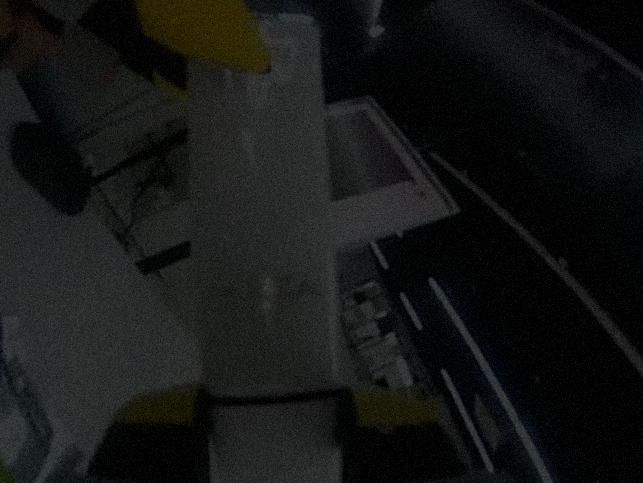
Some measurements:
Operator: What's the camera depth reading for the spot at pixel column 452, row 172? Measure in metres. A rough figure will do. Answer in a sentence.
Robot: The z-distance from the camera to the spot at pixel column 452, row 172 is 4.39 m.
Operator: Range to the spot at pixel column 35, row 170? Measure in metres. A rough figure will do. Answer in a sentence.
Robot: Relative to the camera, the spot at pixel column 35, row 170 sits at a depth of 0.25 m.
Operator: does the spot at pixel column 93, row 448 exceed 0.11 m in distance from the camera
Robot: Yes
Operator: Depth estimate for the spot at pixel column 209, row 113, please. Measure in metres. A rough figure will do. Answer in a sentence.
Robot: As far as I can tell, the spot at pixel column 209, row 113 is 0.11 m from the camera.
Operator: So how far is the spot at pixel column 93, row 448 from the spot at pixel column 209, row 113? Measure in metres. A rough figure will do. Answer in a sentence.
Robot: The spot at pixel column 93, row 448 and the spot at pixel column 209, row 113 sit about 0.26 m from each other.
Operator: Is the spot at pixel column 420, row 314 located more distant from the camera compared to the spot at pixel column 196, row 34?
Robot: Yes
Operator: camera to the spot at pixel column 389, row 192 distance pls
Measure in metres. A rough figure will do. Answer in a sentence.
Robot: Relative to the camera, the spot at pixel column 389, row 192 sits at a depth of 0.63 m.
